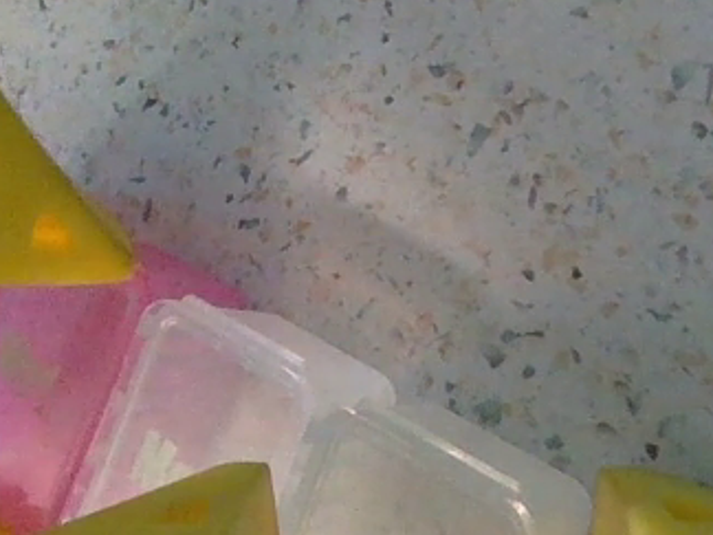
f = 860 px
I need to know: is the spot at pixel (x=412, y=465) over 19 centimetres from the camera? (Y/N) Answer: N.
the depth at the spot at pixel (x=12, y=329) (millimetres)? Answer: It's about 125 millimetres away.
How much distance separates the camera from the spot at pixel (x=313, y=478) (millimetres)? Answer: The spot at pixel (x=313, y=478) sits about 99 millimetres away.
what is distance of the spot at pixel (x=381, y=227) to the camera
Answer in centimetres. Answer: Approximately 12.1 centimetres.
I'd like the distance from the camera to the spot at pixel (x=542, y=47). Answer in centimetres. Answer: 11.0 centimetres from the camera.
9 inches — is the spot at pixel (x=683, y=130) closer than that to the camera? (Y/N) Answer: Y.
